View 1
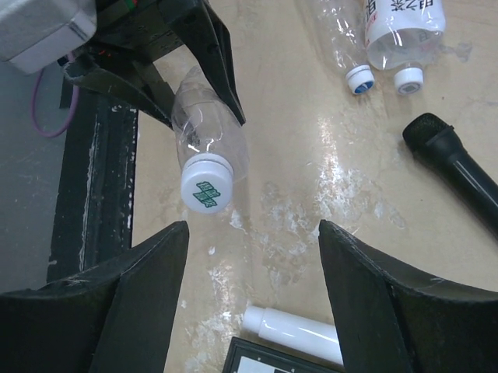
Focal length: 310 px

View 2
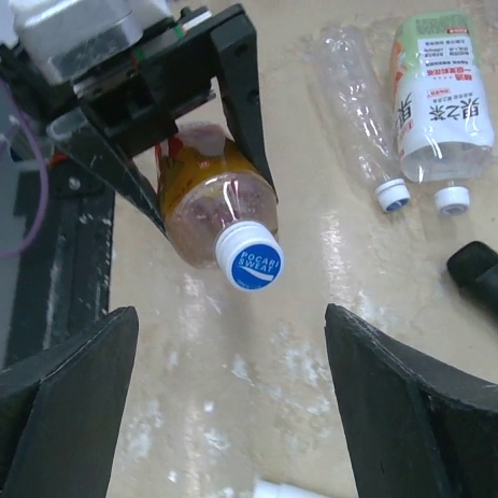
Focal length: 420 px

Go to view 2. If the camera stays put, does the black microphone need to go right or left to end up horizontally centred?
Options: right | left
left
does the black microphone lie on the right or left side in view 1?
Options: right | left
right
